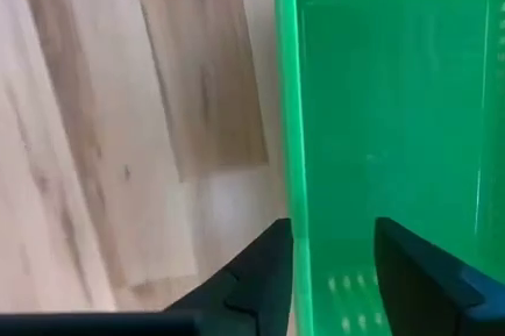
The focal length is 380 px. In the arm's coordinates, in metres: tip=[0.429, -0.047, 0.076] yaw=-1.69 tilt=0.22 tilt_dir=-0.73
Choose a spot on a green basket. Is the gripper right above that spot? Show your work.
Green basket: pixel (455, 59)
Where the gripper would land: (304, 183)
Offset right in the image ≈ 0.072 m
Offset up in the image ≈ 0.057 m
Image right, in the arm's axes = (cos(yaw), sin(yaw)) = (cos(-1.69), sin(-1.69)) = (-0.119, -0.993)
Image up, in the arm's axes = (-sin(yaw), cos(yaw)) = (0.993, -0.119)
Move = offset right × image right + offset up × image up = 0.072 × (-0.119, -0.993) + 0.057 × (0.993, -0.119) = (0.048, -0.078) m
Target = tip + move = (0.429, -0.047) + (0.048, -0.078) = (0.477, -0.125) m
Distance to move = √(0.048² + (-0.078)²) = 0.092 m
Lined up (within 0.02 m)? 0.092 ≥ 0.02, so no
